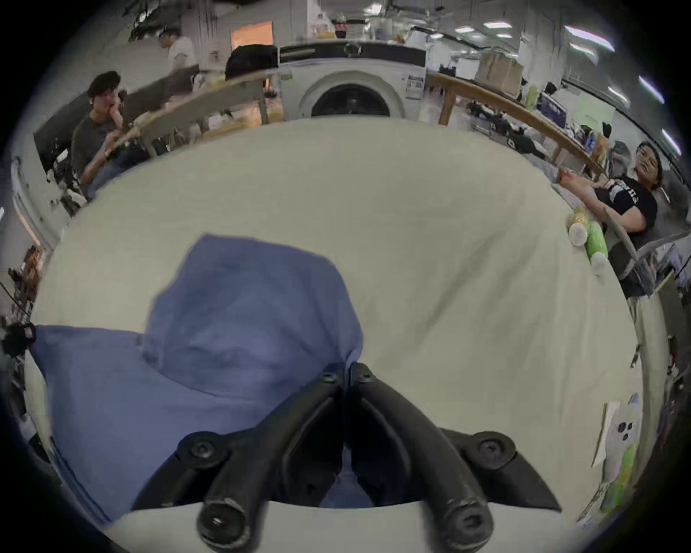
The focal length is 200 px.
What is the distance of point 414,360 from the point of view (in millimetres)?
152

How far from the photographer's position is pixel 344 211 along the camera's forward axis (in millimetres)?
269

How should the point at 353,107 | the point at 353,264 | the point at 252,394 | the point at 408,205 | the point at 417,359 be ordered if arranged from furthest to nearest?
the point at 353,107 → the point at 408,205 → the point at 353,264 → the point at 417,359 → the point at 252,394

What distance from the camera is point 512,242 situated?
9.77 inches

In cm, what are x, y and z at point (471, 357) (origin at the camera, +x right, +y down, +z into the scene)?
(11.1, 7.1, 14.9)

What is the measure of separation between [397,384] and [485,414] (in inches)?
3.31

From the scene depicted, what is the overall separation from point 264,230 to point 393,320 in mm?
191

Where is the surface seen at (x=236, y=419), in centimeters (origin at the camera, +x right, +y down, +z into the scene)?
(-7.6, 10.0, 10.8)

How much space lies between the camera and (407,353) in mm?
156

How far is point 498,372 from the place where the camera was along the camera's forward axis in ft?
0.449

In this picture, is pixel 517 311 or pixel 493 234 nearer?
pixel 517 311

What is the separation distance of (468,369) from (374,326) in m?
0.092

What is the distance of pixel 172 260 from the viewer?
224 mm

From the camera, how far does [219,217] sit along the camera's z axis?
271 millimetres

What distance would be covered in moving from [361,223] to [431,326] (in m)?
0.151

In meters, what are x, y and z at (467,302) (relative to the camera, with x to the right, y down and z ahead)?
(0.124, 0.026, 0.184)

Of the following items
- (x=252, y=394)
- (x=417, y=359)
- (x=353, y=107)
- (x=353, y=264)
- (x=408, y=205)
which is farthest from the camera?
(x=353, y=107)

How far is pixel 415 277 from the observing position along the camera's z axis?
205mm

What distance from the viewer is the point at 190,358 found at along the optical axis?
0.132 meters

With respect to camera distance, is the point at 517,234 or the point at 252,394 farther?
the point at 517,234

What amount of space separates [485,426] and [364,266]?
19.3 cm

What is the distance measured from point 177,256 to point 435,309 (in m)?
0.336

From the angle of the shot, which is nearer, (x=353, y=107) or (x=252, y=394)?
(x=252, y=394)
